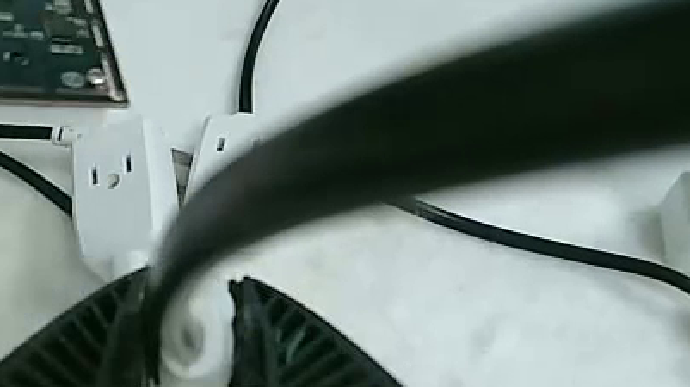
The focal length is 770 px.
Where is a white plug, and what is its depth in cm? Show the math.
Position in the image: (123, 167)
Edge pixels: (74, 205), (176, 192)
Size in pixels = √((176 − 74)² + (205 − 192)²) = 103 px
Real size ≈ 3.3 cm
Depth = focal length × real size ÷ size in pixels = 770 × 3.3 ÷ 103 = 24.7 cm
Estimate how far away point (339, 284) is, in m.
0.249
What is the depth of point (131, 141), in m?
0.250
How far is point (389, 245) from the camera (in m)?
0.259
